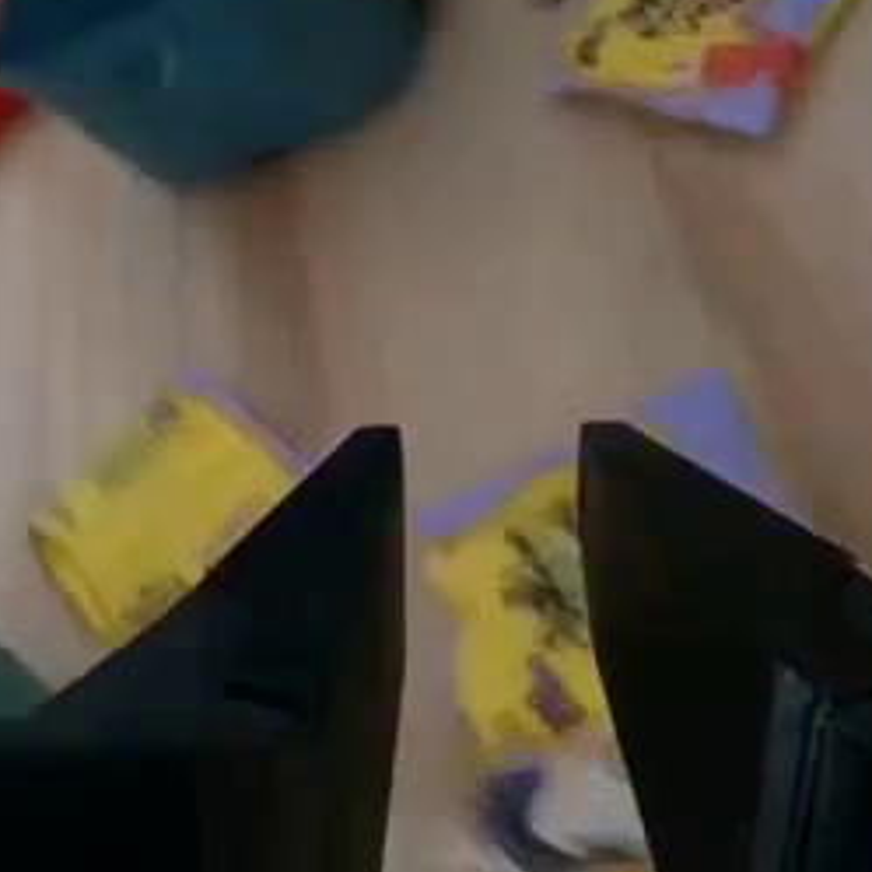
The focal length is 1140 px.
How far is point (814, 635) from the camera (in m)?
0.07
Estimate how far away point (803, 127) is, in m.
0.30
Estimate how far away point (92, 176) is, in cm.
45.8
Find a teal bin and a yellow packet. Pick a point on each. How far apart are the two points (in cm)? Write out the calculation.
Teal bin: pixel (204, 8), depth ~ 33.9 cm
Yellow packet: pixel (134, 530), depth ~ 32.1 cm
Offset in the image plane ~ 15.3 cm
Depth offset = 33.9 - 32.1 = 1.8 cm
Total distance = sqrt(offset in the image plane**2 + depth offset**2) = sqrt(15.3**2 + 1.8**2) = 15.4 cm
